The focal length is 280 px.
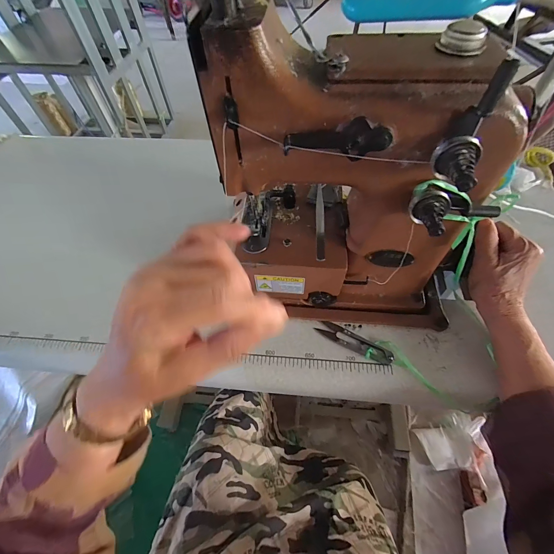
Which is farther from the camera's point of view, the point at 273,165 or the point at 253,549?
the point at 253,549

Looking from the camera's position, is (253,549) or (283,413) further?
(283,413)

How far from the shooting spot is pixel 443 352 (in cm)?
36.1

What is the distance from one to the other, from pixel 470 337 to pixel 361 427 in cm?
70.8

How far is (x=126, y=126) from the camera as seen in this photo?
1536 millimetres

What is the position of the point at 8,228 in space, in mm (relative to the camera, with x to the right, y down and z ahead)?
(-753, -136, 795)

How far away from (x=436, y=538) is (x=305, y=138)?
1.12 meters

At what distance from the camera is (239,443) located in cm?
53.7

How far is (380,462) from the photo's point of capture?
887mm

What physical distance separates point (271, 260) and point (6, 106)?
208.4 centimetres

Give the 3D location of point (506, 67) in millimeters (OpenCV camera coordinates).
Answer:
(135, -123, 167)

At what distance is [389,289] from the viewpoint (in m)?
0.38

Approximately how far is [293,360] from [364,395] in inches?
3.78

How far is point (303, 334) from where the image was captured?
38.1 centimetres

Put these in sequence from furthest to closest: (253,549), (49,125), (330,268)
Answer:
(49,125)
(253,549)
(330,268)

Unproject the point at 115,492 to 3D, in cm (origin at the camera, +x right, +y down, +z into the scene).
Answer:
(-13.5, 18.0, 23.7)

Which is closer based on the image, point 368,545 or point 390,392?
point 390,392

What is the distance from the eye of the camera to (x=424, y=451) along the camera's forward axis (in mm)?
900

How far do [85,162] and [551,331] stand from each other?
1.29m

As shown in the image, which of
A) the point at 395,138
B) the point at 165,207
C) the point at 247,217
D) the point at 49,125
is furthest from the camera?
the point at 49,125

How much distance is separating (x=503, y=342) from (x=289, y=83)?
359 mm

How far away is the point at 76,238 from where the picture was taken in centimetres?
94.7

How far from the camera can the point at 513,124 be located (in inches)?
8.13
